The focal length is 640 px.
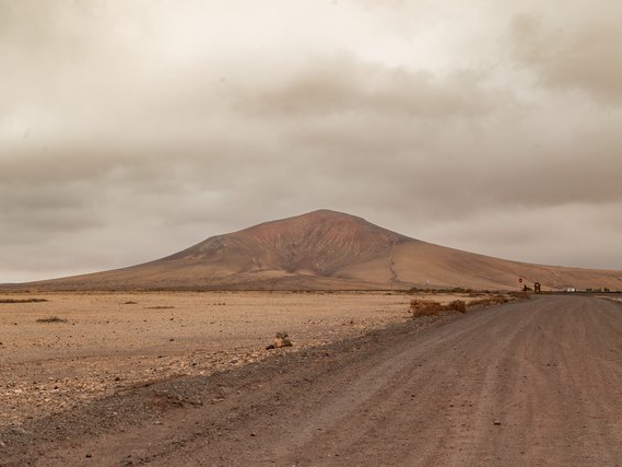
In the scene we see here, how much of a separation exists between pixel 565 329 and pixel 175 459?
78.1 ft

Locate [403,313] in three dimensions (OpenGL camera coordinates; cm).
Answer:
(717, -617, -4946)

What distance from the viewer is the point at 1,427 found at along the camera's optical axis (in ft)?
34.1

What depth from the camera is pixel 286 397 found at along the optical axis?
40.2 ft

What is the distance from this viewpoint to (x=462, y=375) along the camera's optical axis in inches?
573

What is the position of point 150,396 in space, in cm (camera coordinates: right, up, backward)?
(-305, -310, -1224)

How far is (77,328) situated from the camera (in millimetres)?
34587

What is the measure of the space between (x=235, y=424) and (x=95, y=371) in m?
8.68

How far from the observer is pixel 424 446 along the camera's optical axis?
843 cm

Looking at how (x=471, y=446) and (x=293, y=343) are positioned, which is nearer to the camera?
(x=471, y=446)

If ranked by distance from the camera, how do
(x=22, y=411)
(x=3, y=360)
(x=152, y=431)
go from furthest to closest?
(x=3, y=360), (x=22, y=411), (x=152, y=431)

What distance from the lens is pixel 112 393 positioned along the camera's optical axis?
13281mm

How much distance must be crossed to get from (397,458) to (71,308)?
54.7 meters

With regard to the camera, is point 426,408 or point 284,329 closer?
point 426,408

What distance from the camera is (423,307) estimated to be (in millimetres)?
45800

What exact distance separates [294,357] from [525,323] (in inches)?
690

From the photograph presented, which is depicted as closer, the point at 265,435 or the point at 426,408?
the point at 265,435

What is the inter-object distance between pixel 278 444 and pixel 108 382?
7.60 meters

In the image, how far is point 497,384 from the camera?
43.7 feet

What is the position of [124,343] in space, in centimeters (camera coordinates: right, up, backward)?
(-747, -442, -2573)

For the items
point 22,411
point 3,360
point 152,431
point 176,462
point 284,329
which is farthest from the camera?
point 284,329

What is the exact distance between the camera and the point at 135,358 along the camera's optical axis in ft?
67.6

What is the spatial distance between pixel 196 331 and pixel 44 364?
12.7 m
